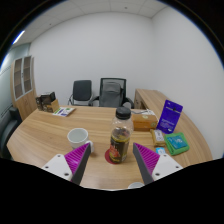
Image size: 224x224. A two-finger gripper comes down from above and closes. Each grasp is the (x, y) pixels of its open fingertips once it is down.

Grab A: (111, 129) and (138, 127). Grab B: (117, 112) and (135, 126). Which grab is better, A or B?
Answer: B

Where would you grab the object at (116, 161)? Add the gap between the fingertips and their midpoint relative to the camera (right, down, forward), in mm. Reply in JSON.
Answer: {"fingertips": [[109, 120], [134, 123]], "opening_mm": 70, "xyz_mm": [26, 29, 238]}

